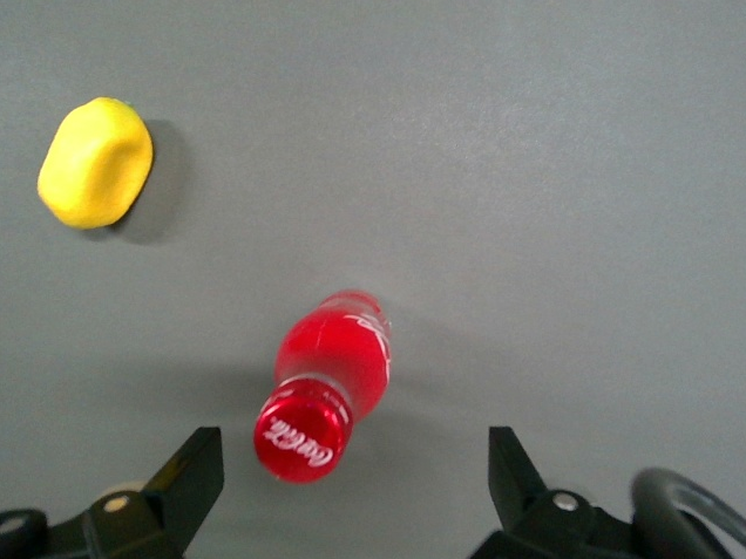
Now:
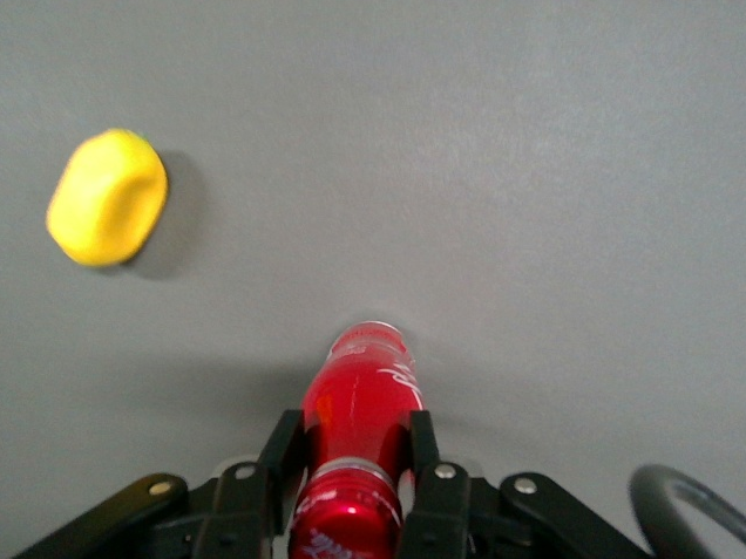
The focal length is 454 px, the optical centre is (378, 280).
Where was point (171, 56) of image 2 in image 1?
[155, 29]
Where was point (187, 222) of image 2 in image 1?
[172, 188]
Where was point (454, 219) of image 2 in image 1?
[427, 183]
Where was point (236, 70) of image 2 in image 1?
[217, 42]
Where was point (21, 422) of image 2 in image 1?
[15, 384]
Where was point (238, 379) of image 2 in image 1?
[224, 338]
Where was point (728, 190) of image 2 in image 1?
[683, 153]
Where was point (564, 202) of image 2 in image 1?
[531, 165]
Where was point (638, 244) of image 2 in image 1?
[601, 204]
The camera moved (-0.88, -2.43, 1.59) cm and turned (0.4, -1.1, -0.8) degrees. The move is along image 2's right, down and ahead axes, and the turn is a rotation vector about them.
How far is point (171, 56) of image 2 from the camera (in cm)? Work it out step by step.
In image 1: (155, 29)
Lens distortion: small
Without the rotation = (155, 29) rotated by (-0.4, 1.1, 0.8) degrees = (170, 32)
Shift in y = 32 - 56 = -24 px
Pixels from centre = 32 - 280 = -248 px
Depth = (focal length * move down - pixels from centre * move ahead) / shift = (454 * (-2.43) - (-248) * 1.59) / (-24) = (-1103.22 - (-394.32)) / (-24) = -708.9 / (-24) = 29.5 cm
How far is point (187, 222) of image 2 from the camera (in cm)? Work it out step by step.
In image 1: (172, 188)
Lens distortion: small
Without the rotation = (172, 188) rotated by (-0.4, 1.1, 0.8) degrees = (184, 189)
Shift in y = 189 - 222 = -33 px
Pixels from centre = 189 - 280 = -91 px
Depth = (focal length * move down - pixels from centre * move ahead) / shift = (454 * (-2.43) - (-91) * 1.59) / (-33) = (-1103.22 - (-144.69)) / (-33) = -958.53 / (-33) = 29.0 cm
